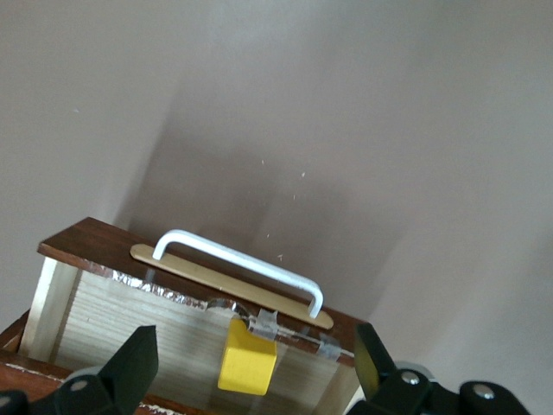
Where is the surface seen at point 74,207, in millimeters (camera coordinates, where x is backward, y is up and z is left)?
(-440, 2, 271)

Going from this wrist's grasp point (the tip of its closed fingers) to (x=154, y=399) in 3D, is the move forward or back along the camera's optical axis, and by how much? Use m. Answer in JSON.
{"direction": "forward", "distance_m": 0.133}

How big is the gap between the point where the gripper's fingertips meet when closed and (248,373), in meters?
0.18

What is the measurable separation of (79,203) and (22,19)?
21.8 centimetres

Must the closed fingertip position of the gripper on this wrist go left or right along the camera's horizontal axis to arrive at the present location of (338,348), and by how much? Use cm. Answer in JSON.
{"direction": "right", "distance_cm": 6.4}

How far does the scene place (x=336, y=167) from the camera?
44.0 cm

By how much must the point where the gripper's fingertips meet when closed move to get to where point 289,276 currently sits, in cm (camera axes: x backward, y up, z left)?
(-15.1, -0.4, -2.1)

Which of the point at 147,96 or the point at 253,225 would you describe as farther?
the point at 253,225

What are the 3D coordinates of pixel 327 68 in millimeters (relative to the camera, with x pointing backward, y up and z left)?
(-404, 170, -60)

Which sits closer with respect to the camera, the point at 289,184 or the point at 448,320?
the point at 289,184

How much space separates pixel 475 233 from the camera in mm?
476

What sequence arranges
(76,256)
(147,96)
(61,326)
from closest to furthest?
(76,256) < (61,326) < (147,96)

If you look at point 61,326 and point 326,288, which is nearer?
point 61,326

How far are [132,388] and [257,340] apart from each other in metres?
0.22

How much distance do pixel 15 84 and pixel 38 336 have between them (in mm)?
296

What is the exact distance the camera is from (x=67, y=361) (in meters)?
0.36

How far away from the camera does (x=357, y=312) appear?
50.4 centimetres

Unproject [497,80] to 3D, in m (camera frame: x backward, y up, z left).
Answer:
(-0.416, 0.161, -0.275)

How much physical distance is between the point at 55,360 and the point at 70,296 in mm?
87

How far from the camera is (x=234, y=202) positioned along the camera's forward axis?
0.45 m

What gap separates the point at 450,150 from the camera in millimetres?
439

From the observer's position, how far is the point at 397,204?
0.46 meters

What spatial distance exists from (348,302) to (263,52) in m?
0.36

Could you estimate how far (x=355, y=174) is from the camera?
17.45 inches

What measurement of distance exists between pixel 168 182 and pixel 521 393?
0.67m

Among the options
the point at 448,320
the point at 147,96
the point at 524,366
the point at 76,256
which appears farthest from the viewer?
the point at 524,366

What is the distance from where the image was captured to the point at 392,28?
394 millimetres
